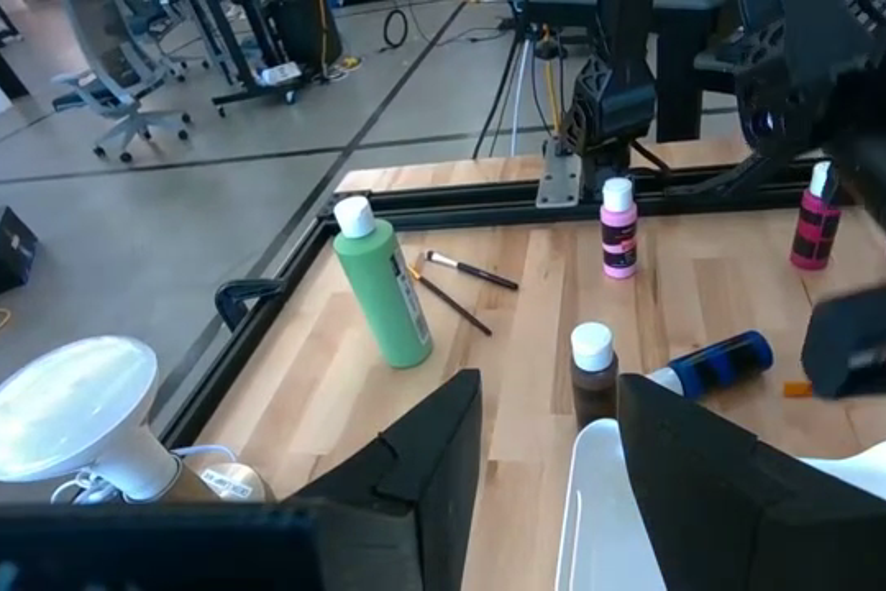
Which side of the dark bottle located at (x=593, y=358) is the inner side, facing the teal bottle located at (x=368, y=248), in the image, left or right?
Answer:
Left.
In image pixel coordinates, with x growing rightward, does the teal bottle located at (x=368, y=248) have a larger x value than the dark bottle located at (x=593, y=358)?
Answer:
No.
